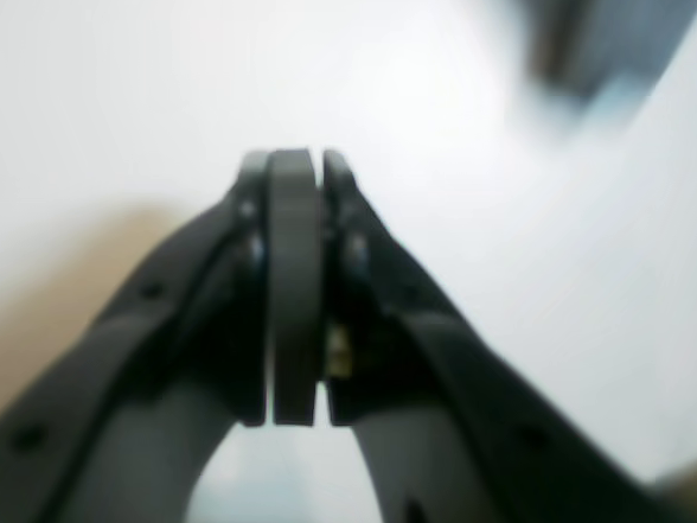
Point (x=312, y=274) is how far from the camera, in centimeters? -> I'd estimate 9.6 centimeters.
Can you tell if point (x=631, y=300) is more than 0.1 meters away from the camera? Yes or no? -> yes
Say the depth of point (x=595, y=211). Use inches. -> I'd say 7.5 inches.
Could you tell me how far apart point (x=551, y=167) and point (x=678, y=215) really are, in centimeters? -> It comes to 4.1 centimeters.
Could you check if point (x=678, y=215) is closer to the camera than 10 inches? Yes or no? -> yes
